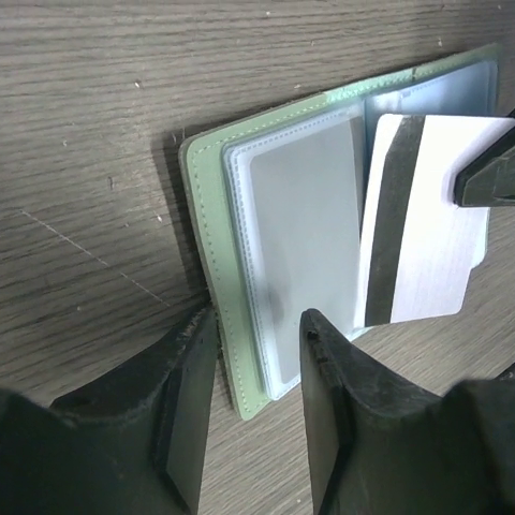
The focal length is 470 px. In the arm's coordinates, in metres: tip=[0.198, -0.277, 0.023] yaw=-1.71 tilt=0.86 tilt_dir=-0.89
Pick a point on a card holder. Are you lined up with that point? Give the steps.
Card holder: at (261, 365)
Going straight down, the gripper lands at: (251, 314)
Gap right in the image ≈ 0.005 m
Gap up in the image ≈ -0.021 m
Image right, in the arm's axes = (cos(yaw), sin(yaw)) = (cos(-1.71), sin(-1.71)) = (-0.139, -0.990)
Image up, in the arm's axes = (-sin(yaw), cos(yaw)) = (0.990, -0.139)
Move = gap right × image right + gap up × image up = 0.005 × (-0.139, -0.990) + (-0.021) × (0.990, -0.139) = (-0.021, -0.002) m
Goal = tip + move = (0.198, -0.277) + (-0.021, -0.002) = (0.177, -0.279) m
Distance to move = √((-0.021)² + (-0.002)²) = 0.021 m
Lined up (within 0.02 m)? 0.021 ≥ 0.02, so no
